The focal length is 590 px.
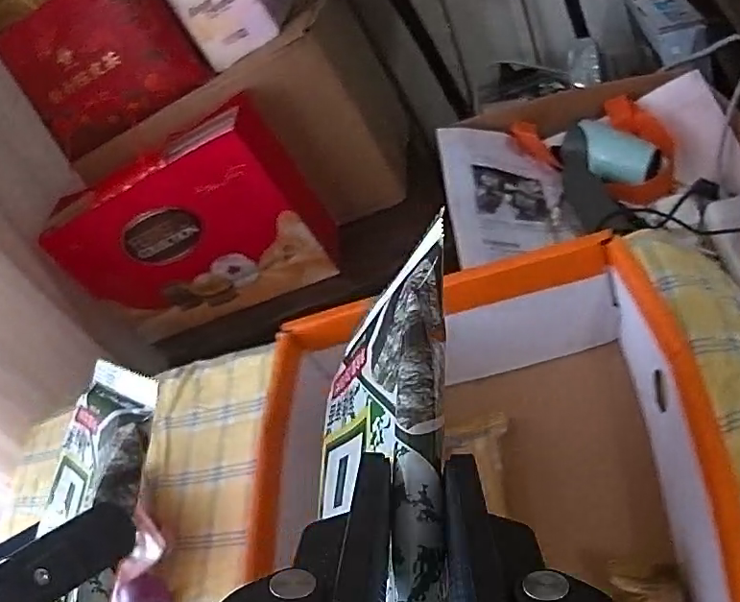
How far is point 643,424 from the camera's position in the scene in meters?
0.26

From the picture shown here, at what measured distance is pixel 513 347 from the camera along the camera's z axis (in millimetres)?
297

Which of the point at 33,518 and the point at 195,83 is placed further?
the point at 195,83

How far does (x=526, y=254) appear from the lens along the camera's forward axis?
0.26 metres

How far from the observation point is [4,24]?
0.58 m

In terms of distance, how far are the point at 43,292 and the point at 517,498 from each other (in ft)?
1.90

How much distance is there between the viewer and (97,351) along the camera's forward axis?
0.67 m

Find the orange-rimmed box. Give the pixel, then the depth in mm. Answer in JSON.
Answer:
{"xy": [679, 401], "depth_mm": 201}

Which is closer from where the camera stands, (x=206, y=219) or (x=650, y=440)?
(x=650, y=440)

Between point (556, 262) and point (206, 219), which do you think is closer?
point (556, 262)

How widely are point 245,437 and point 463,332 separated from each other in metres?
0.17

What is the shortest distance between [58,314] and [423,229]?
17.61 inches

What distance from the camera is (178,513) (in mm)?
359

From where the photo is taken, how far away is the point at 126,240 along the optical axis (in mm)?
675

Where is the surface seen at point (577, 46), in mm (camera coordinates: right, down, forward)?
(284, -360, 739)

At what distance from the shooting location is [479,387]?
31.4 centimetres

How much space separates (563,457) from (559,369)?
0.167 ft

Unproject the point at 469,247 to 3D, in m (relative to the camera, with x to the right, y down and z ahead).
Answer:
(0.098, -0.054, 0.580)
